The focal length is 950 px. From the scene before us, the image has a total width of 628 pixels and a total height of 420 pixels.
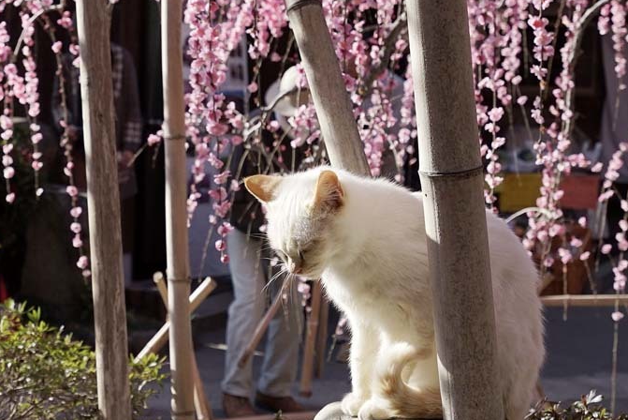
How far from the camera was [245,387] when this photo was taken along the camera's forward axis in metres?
5.22

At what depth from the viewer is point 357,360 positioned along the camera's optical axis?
238cm

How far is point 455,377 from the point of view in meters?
1.82

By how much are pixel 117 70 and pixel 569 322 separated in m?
4.36

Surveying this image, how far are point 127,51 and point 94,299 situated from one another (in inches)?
202

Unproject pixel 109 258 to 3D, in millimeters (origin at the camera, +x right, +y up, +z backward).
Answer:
(-614, -145, -2839)

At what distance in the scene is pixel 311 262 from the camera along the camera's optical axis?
220 cm

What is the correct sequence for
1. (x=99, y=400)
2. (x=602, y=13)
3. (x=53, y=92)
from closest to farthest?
1. (x=99, y=400)
2. (x=602, y=13)
3. (x=53, y=92)

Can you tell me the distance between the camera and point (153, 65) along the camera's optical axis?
8.13 metres

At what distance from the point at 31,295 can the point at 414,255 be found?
5287 mm

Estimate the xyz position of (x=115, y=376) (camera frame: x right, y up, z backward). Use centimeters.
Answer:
(-61, -51, -288)

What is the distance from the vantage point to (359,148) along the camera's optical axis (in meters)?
2.45

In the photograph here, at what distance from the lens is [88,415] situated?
3.00m

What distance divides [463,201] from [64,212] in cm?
543

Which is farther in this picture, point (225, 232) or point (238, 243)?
point (238, 243)

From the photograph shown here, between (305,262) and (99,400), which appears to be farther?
(99,400)

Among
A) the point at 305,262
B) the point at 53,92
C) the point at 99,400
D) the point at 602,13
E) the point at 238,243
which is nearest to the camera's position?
the point at 305,262

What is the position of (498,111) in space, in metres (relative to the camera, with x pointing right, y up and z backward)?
(0.64, 0.34, -3.32)

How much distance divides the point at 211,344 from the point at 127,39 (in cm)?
268

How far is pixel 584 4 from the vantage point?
4.46m

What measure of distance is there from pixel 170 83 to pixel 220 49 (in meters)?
0.80

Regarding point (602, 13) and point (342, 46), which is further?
point (602, 13)

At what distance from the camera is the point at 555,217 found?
3681 millimetres
